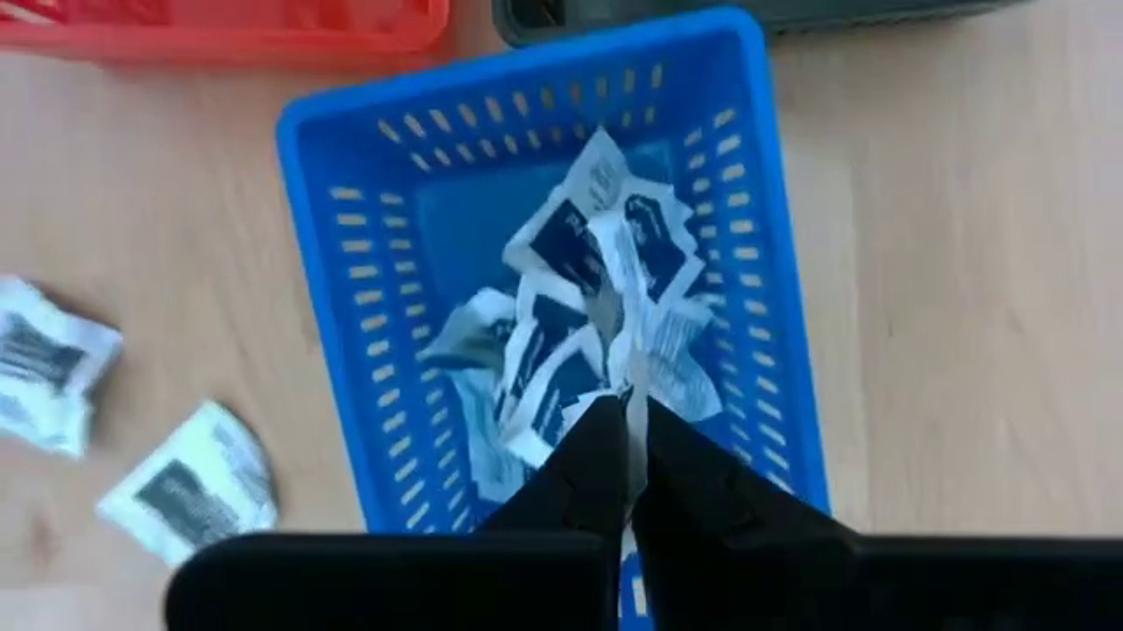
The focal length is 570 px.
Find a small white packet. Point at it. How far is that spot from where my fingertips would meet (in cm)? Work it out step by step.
Where the fingertips would meet: at (619, 417), depth ≈ 10.9 cm
Small white packet: at (193, 498), depth ≈ 20.1 cm
Ahead = object depth - fingertip depth = 20.1 - 10.9 = 9.2 cm
Right of the fingertips ≈ -14.3 cm
Down from the fingertips ≈ 4.5 cm
Total distance = sqrt(ahead^2 + right^2 + down^2) = sqrt(9.2^2 + (-14.3)^2 + 4.5^2) = 17.6 cm
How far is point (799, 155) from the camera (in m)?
0.182
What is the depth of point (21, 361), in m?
0.195
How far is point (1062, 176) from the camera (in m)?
0.179
